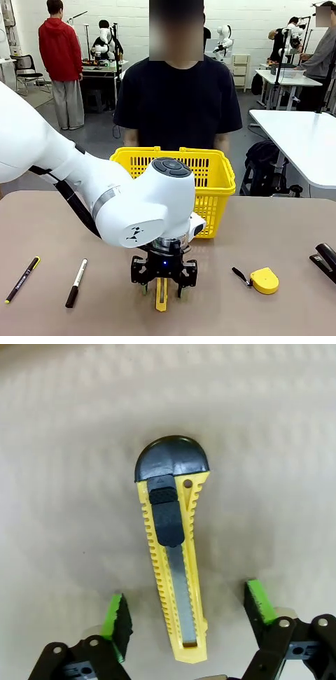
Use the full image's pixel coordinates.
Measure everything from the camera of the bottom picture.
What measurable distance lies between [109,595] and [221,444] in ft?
0.375

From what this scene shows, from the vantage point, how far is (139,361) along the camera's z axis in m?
0.116

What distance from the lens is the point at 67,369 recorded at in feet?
0.391

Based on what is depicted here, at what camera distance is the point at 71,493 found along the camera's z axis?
139 mm

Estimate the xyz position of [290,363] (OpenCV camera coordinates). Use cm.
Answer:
(6.6, -8.1, 11.0)

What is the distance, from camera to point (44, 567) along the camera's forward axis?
154 millimetres

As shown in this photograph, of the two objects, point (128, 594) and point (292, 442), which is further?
point (128, 594)

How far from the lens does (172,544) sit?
128mm

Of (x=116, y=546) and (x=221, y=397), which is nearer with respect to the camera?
(x=221, y=397)

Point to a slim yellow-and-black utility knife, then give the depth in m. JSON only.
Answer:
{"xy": [174, 554], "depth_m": 0.132}

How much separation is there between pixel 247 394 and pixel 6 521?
16.7 centimetres

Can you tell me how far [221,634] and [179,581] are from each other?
2.28 inches

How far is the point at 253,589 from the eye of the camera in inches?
4.89

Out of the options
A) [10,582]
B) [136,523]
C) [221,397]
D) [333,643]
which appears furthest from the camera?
[10,582]

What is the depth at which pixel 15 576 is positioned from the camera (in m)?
0.159

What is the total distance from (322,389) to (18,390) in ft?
0.586

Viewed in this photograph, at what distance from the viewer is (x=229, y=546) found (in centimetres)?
14.0

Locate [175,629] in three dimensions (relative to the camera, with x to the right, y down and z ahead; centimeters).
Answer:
(0.5, 7.4, 14.8)
